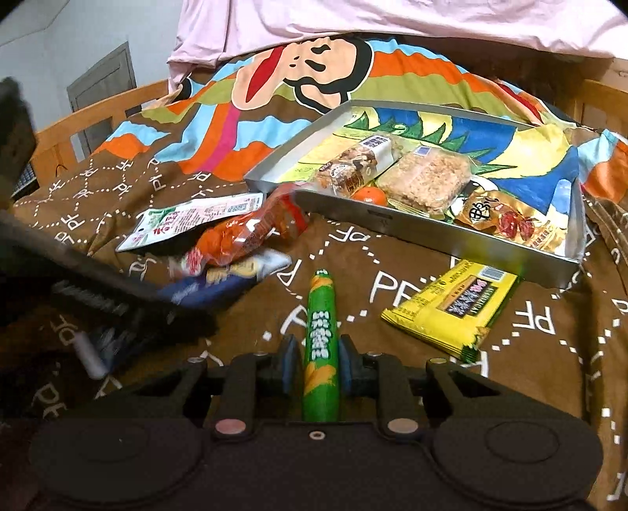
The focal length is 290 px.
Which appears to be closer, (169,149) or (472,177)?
(472,177)

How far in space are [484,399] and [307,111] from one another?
19.24 inches

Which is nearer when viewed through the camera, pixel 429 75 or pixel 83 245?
pixel 83 245

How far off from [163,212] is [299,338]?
24.5cm

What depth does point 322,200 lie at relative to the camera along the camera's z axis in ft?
0.890

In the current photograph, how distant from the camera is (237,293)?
0.205 m

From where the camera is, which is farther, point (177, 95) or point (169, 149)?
point (177, 95)

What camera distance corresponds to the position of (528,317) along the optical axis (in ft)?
0.487

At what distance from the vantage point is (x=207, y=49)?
65.6cm

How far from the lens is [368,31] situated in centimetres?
47.7

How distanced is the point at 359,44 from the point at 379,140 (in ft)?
1.238

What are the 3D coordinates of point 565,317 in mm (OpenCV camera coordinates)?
(164, 31, 140)

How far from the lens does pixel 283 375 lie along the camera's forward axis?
0.093 metres

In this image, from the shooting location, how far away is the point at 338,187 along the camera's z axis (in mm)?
289

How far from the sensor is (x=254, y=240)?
0.224 meters

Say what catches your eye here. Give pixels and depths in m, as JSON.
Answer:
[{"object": "grey tray", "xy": [376, 219], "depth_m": 0.245}, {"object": "gold packet", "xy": [506, 221], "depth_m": 0.209}, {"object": "nut bar", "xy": [353, 165], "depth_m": 0.297}, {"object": "green corn sausage stick", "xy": [321, 346], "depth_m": 0.129}, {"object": "small orange", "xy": [371, 195], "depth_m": 0.261}, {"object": "floss cake", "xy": [427, 177], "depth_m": 0.270}]

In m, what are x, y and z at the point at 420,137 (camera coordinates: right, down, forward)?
(0.147, -0.189, 0.368)

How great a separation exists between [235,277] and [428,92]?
16.93 inches
